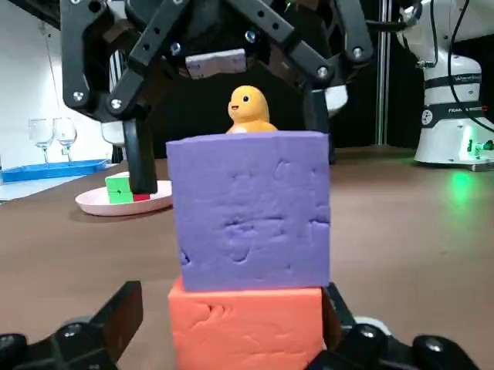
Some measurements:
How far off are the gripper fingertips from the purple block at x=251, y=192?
67mm.
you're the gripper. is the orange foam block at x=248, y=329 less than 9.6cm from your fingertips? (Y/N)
Y.
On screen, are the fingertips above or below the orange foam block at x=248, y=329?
Above.
